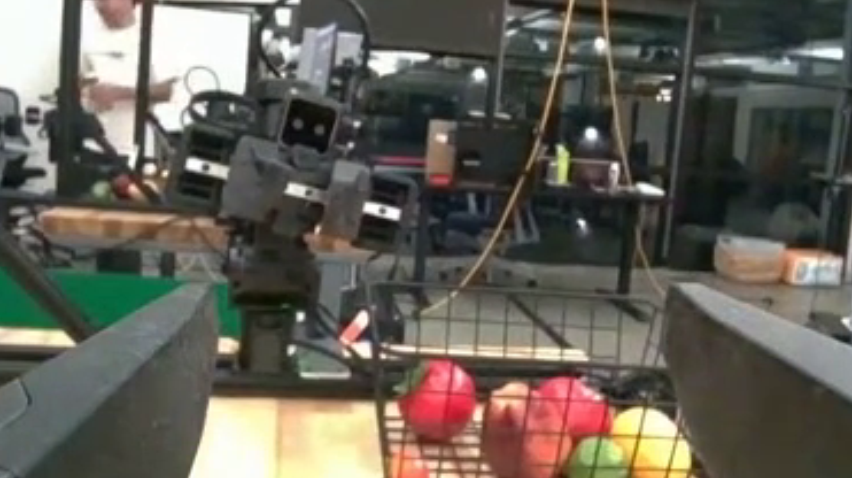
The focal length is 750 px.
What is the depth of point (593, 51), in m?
4.89
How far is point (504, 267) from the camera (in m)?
4.75
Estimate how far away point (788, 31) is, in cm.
503.4
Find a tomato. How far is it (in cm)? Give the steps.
Pixel: (435, 405)
Endpoints: (411, 427), (464, 373)
Apparent span = √((464 - 411)² + (427 - 373)²) = 76 px
Real span ≈ 6.5 cm
Distance = focal length · real span / apparent span = 750 · 6.5 / 76 = 64.1 cm
